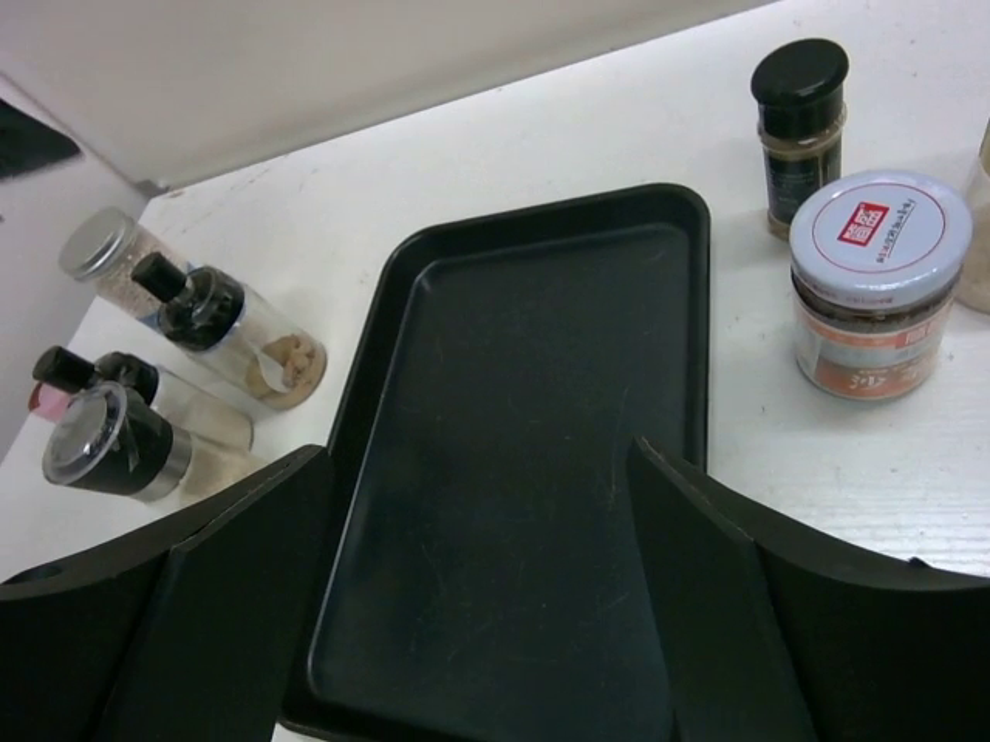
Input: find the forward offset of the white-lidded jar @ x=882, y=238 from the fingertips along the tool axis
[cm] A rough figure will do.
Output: ~11 centimetres
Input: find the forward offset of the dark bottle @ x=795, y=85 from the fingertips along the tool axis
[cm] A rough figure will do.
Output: ~20 centimetres
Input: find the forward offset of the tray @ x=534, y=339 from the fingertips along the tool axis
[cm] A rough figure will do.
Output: ~20 centimetres
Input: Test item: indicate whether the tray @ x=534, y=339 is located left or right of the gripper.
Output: right
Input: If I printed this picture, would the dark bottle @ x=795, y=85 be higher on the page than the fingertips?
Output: yes
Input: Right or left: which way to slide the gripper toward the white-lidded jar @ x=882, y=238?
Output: right
